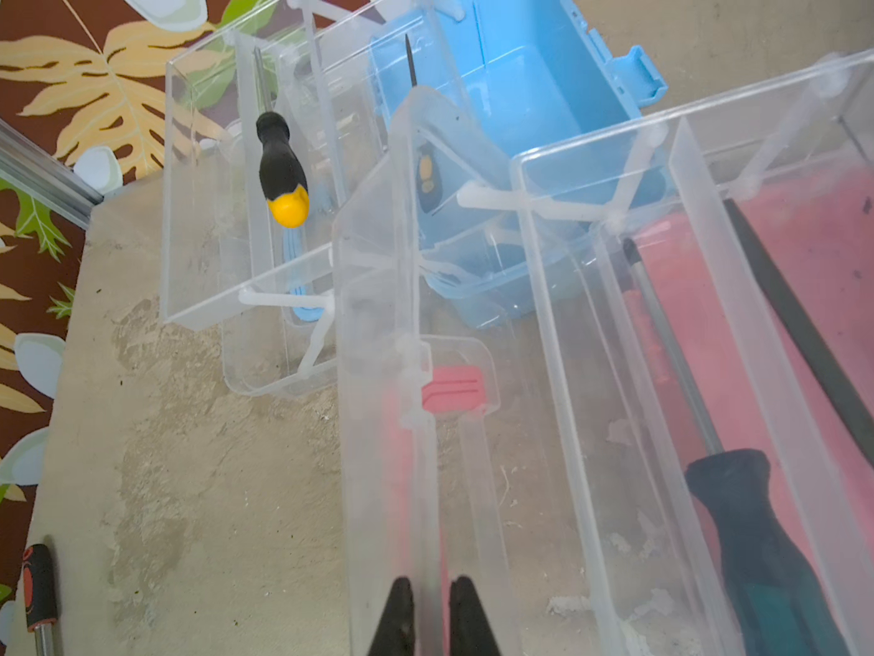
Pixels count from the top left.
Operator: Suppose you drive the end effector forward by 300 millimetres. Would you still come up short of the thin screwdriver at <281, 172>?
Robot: no
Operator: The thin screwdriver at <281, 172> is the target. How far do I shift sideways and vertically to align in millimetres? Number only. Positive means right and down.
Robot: (-93, -73)
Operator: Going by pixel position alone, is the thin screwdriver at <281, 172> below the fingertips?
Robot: no
